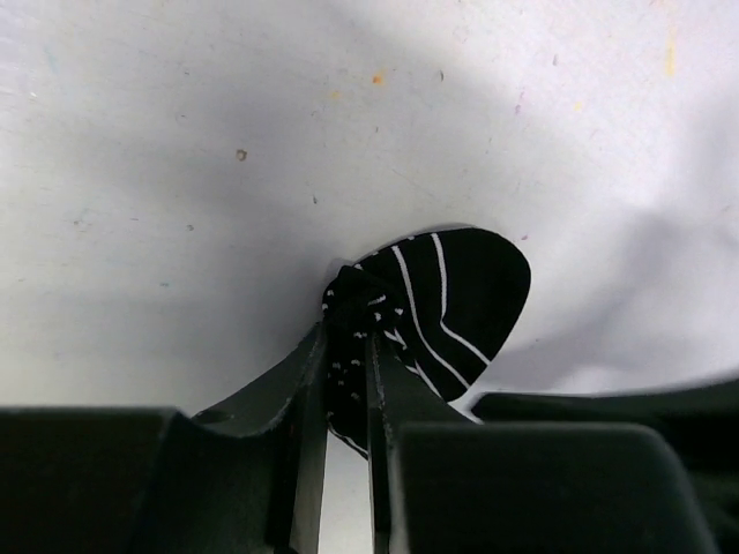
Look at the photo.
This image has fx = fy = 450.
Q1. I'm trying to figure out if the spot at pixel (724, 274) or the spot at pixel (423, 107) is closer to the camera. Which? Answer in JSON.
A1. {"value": "spot at pixel (423, 107)"}

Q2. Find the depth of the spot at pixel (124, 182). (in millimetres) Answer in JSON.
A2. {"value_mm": 105}

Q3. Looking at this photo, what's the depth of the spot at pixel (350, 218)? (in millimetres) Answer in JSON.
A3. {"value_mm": 141}

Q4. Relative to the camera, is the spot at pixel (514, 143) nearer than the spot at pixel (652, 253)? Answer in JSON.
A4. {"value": true}

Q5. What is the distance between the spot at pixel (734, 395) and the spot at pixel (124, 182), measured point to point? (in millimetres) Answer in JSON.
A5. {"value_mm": 207}

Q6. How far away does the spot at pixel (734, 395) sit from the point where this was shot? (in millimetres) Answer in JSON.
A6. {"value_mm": 160}

